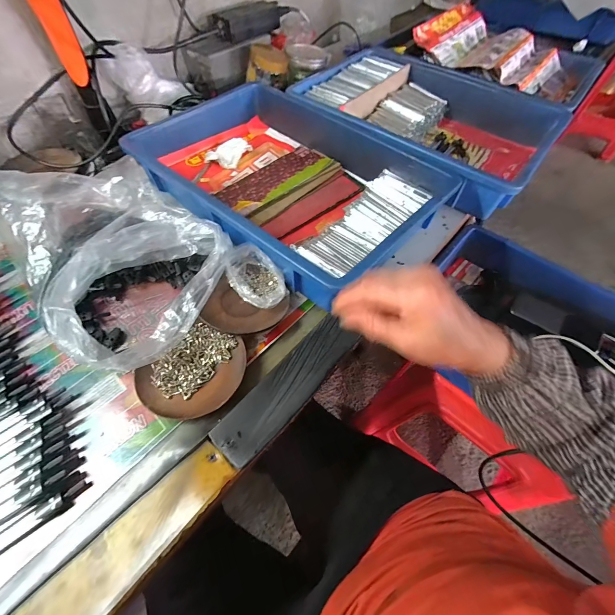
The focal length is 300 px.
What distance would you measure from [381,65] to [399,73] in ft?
0.135

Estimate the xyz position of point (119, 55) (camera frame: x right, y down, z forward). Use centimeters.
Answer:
(-31.0, -41.7, 49.8)

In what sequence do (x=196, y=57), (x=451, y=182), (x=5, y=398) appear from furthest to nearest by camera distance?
(x=196, y=57) > (x=451, y=182) > (x=5, y=398)

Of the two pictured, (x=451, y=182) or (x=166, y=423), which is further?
(x=451, y=182)

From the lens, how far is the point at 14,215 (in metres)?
0.367

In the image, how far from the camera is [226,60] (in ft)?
1.905

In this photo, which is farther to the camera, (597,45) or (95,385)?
(597,45)

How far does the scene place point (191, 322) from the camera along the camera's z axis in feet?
1.116

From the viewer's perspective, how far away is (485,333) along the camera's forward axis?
23.2cm

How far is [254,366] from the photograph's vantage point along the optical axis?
34.9 cm

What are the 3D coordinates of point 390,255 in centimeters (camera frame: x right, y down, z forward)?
(12.4, -7.7, 44.7)

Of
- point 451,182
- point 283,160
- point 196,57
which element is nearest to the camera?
point 451,182

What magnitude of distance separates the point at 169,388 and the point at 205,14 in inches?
28.18

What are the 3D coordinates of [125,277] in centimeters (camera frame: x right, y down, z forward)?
(-23.7, -3.9, 39.3)

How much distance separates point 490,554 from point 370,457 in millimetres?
165

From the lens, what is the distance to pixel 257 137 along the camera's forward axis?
1.940 ft

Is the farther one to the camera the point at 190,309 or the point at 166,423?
the point at 190,309

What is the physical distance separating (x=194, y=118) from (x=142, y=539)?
0.590 metres

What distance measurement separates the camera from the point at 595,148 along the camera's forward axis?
72.86 inches

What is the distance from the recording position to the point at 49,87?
0.488 m

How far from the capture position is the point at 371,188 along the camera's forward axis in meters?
0.475

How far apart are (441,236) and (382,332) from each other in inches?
12.12

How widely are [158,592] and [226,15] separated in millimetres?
930
